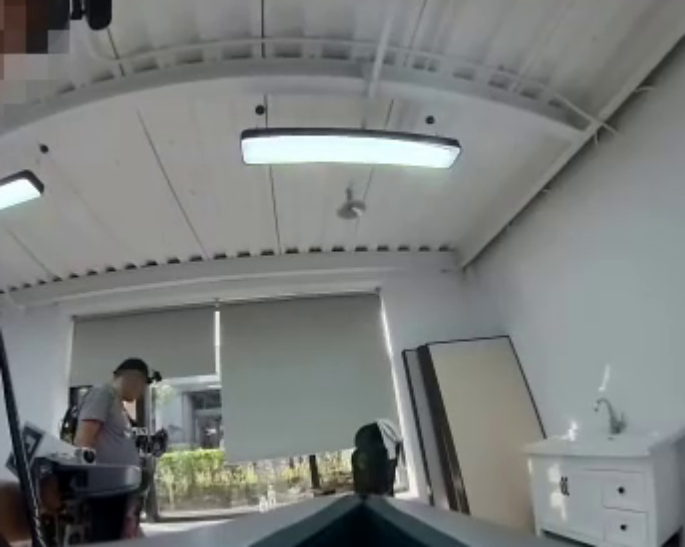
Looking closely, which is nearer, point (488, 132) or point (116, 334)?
point (488, 132)

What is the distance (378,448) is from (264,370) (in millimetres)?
1478

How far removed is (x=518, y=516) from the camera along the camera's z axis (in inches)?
64.11

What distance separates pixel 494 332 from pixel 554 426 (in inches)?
47.00

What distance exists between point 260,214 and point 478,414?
8.255ft

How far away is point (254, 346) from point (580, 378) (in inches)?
117.14

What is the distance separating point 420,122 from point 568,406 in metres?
2.416

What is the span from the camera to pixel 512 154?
2.176 metres

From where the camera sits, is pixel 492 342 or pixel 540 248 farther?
pixel 492 342

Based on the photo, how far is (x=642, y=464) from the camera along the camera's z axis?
0.871 metres

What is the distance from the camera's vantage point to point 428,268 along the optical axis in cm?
338.1

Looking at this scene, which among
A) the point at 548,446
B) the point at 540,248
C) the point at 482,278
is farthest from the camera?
the point at 482,278

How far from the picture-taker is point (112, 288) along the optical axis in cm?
281.2

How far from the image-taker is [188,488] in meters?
2.328

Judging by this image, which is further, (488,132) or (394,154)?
(488,132)

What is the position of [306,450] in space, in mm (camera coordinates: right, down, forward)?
(-375, 1642, 2526)

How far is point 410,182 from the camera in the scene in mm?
2453

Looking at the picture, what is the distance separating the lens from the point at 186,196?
2270mm

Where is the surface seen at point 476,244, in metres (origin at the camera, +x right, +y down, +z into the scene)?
(1.413, -0.350, 3.090)

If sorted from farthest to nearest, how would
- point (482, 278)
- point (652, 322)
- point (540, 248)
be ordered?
point (482, 278) > point (540, 248) > point (652, 322)

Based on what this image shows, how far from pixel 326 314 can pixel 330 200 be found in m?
1.249

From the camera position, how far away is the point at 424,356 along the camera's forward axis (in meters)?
2.638

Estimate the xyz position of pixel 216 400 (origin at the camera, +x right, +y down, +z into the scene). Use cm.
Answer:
(-127.5, 119.9, 272.2)
